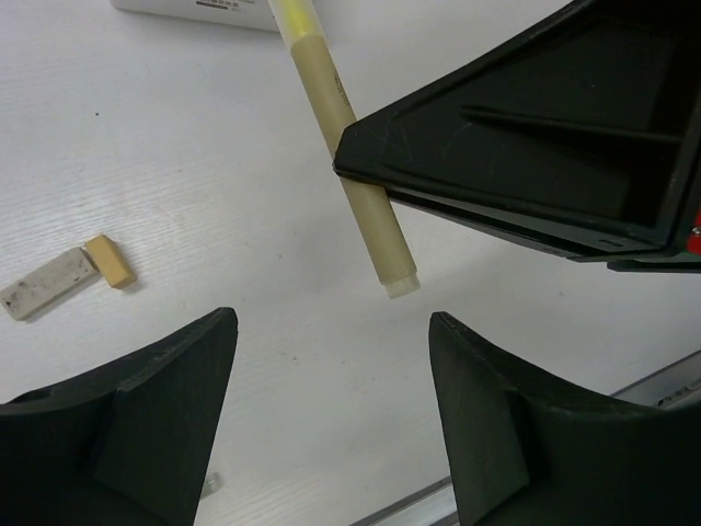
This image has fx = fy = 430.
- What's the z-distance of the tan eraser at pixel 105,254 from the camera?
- 264 mm
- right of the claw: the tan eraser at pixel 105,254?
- No
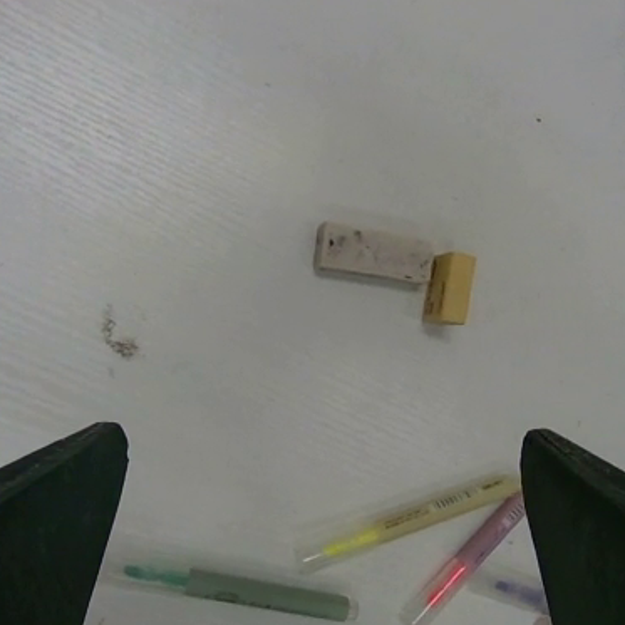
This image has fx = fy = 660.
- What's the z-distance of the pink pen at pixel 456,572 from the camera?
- 321 mm
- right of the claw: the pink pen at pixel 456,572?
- Yes
